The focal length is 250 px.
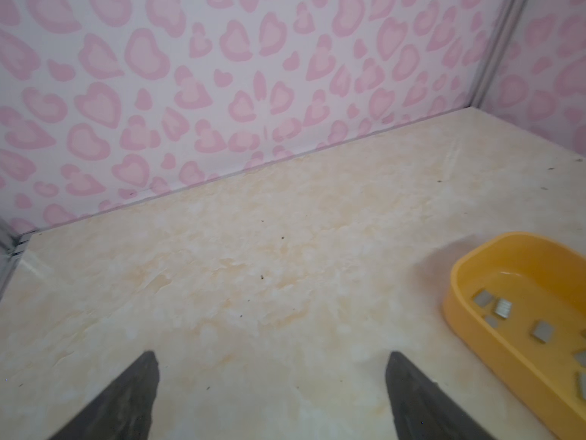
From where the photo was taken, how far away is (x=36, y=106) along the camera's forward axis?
15.73 inches

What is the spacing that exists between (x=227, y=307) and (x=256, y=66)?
0.429m

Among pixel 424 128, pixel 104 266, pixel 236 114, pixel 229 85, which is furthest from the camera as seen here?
pixel 424 128

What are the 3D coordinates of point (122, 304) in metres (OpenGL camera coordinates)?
(-0.266, -0.123, -0.373)

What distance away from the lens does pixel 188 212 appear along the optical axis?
507mm

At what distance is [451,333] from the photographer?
335 mm

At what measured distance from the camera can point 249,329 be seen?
0.344 metres

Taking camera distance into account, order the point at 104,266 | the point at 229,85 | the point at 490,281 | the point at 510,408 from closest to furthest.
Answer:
the point at 510,408
the point at 490,281
the point at 104,266
the point at 229,85

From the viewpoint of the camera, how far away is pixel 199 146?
55.2 cm

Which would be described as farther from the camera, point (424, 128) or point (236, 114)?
point (424, 128)

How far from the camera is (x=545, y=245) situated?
34.6cm

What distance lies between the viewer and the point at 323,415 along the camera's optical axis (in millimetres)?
279

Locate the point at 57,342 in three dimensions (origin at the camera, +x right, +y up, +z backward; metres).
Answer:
(-0.338, -0.165, -0.335)

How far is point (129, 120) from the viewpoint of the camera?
467mm

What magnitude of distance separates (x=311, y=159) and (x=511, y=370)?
471mm

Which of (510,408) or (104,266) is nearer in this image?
(510,408)

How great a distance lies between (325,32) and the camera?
518 millimetres

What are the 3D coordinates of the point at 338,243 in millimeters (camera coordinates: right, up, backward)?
(74, -37, -438)

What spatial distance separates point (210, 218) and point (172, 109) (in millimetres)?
217

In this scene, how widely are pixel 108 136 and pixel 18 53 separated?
0.513 feet

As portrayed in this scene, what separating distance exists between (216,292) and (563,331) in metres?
0.439

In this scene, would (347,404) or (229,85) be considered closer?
(347,404)

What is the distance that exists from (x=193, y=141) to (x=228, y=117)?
3.55 inches
